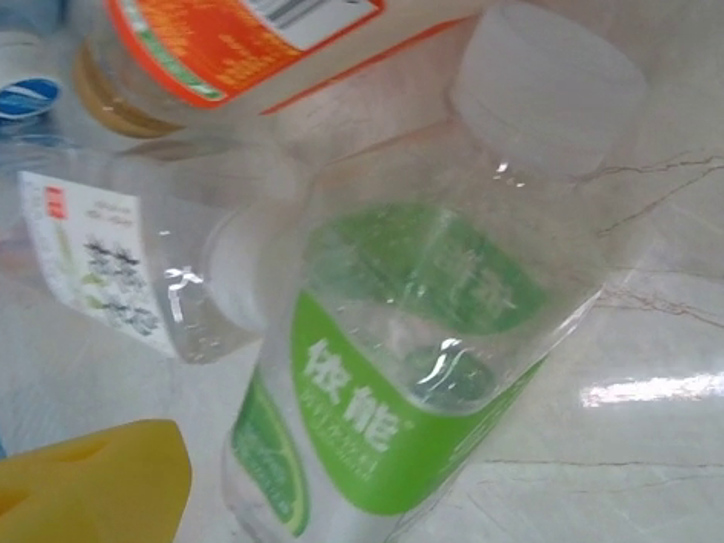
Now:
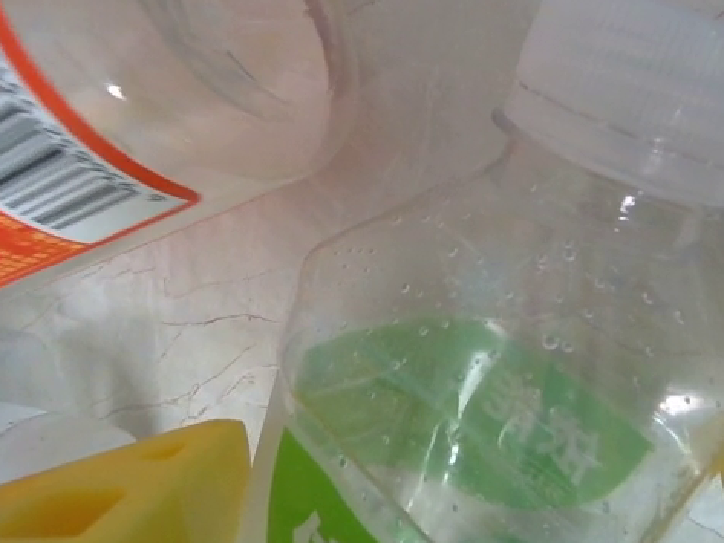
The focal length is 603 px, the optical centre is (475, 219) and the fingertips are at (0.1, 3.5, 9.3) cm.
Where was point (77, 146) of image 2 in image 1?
out of view
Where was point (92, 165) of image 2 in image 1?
out of view
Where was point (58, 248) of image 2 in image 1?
[281, 52]
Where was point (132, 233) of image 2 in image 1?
[333, 43]
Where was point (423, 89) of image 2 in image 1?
out of view
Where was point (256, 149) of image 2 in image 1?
out of view
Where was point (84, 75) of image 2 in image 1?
out of view
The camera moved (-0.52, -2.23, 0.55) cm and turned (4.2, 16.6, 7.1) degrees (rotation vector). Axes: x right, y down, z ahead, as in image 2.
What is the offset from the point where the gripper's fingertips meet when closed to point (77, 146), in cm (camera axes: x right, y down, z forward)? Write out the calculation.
Match in image 1: out of view, so can't triangulate
Estimated depth ≈ 8.0 cm
Right of the camera = (x - centre x) * depth / focal length = (77 - 475) * 8.0 / 603 = -5.3 cm
Down from the camera = (y - centre y) * depth / focal length = (146 - 219) * 8.0 / 603 = -1.0 cm
Offset = (right, down, depth) - fingertips = (-5.3, -1.0, 8.0) - (0.1, 3.5, 9.3) = (-5.4, -4.5, -1.3) cm
If I closed now, would that point be between the fingertips? no
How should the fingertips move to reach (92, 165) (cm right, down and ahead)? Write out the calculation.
Match in image 1: out of view, so can't triangulate
Estimated depth ≈ 8.2 cm
Right of the camera = (x - centre x) * depth / focal length = (92 - 475) * 8.2 / 603 = -5.2 cm
Down from the camera = (y - centre y) * depth / focal length = (165 - 219) * 8.2 / 603 = -0.7 cm
Offset = (right, down, depth) - fingertips = (-5.2, -0.7, 8.2) - (0.1, 3.5, 9.3) = (-5.3, -4.2, -1.1) cm
If I closed now, would that point be between the fingertips? no
